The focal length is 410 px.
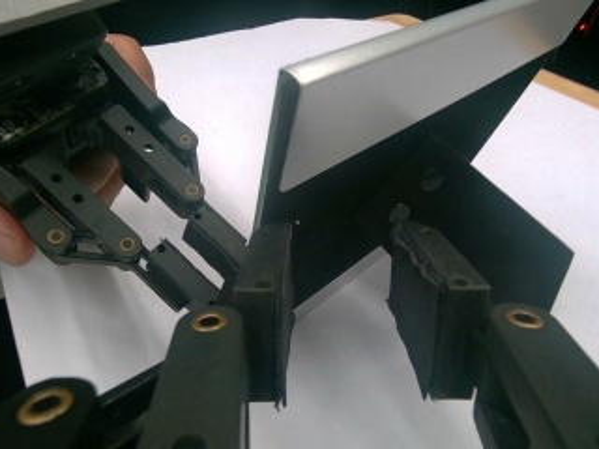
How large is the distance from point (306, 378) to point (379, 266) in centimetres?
8.2

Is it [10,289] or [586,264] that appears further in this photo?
[586,264]

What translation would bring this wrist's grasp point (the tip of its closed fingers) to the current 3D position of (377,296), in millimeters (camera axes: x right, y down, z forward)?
(32, 34, 113)

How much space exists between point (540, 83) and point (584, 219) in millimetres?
248

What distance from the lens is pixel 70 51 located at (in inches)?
5.31

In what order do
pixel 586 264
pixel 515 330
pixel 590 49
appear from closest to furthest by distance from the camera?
pixel 515 330 < pixel 586 264 < pixel 590 49

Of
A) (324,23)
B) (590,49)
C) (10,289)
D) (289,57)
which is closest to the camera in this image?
(10,289)

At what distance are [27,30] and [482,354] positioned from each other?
0.153 m

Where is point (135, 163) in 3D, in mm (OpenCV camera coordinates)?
(-68, -25, 169)

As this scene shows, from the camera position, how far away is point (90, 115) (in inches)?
6.31

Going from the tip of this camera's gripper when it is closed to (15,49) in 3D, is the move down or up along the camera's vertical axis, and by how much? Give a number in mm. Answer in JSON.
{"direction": "up", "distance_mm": 60}

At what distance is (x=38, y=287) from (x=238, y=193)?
0.130 metres

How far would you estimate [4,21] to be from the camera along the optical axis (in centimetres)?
10.7

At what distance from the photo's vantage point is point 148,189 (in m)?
0.185

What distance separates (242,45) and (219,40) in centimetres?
3.1

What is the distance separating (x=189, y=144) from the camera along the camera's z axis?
6.59 inches

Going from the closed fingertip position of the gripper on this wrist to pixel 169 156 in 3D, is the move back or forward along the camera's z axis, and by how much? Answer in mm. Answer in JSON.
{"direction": "forward", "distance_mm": 53}

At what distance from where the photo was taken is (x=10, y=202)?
135 millimetres

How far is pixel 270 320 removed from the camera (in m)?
0.071

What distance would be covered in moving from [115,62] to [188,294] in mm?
98

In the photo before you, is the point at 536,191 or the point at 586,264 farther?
the point at 536,191

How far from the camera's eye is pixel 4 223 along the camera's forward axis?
0.140m

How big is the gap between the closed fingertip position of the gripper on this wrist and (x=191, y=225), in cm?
7.4

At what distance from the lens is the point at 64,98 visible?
15.1 centimetres

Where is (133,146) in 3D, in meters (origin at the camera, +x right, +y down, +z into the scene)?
(-0.065, -0.031, 0.161)

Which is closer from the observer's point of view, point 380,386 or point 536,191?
point 380,386

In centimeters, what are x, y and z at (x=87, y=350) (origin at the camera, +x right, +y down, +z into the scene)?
(-10.2, 6.1, 19.6)
